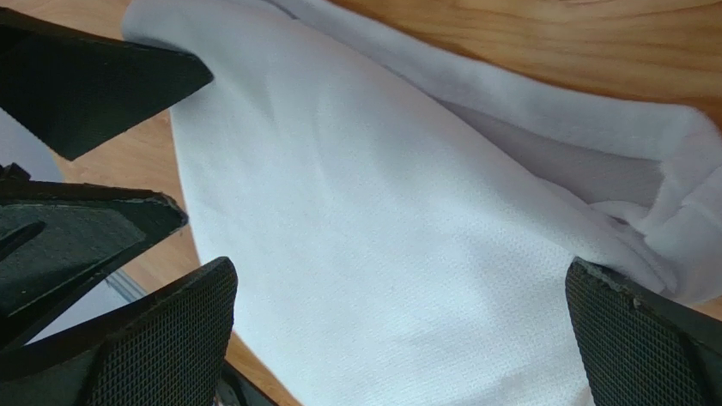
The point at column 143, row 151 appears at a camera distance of forty-two centimetres.
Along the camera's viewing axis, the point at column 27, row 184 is sixteen centimetres out.
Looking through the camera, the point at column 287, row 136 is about twenty centimetres away.
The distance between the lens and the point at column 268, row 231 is twenty-four centimetres.
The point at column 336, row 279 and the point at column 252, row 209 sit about five centimetres from each other.
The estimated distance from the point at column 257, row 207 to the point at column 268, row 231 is one centimetre.
